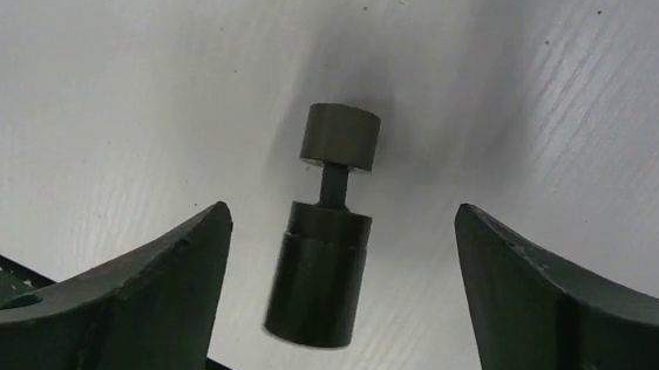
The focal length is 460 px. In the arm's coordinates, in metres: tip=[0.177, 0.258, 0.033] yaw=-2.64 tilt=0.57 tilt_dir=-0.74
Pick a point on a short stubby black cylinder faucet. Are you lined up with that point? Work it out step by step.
Short stubby black cylinder faucet: pixel (324, 249)
Where the gripper would land: (344, 213)
Offset right in the picture ~ -0.004 m
Offset up in the picture ~ -0.007 m
Picture right, in the arm's axes = (cos(yaw), sin(yaw)) = (cos(-2.64), sin(-2.64)) = (-0.877, -0.481)
Picture up, in the arm's axes = (-sin(yaw), cos(yaw)) = (0.481, -0.877)
Move = offset right * picture right + offset up * picture up = -0.004 * (-0.877, -0.481) + (-0.007) * (0.481, -0.877) = (0.000, 0.008) m
New position = tip + move = (0.177, 0.258) + (0.000, 0.008) = (0.177, 0.266) m
Length of the move = sqrt(0.000**2 + 0.008**2) = 0.008 m
Lined up (within 0.02 m)? 0.008 < 0.02, so yes
